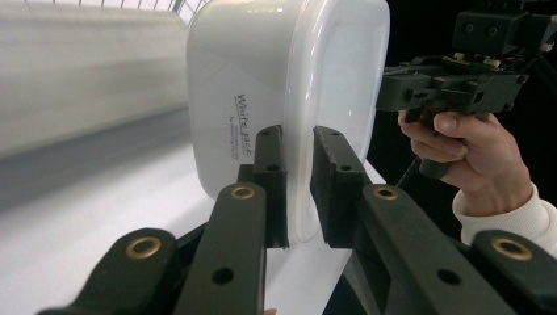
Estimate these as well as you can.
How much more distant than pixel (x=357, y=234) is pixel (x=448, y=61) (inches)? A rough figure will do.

7 in

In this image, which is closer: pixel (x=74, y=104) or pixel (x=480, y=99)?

Pixel (x=480, y=99)

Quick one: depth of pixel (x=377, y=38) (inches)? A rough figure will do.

7 in

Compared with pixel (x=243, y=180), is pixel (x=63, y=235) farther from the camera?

Yes

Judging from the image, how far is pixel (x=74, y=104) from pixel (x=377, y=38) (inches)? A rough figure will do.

10 in

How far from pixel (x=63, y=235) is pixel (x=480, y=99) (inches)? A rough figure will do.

13 in

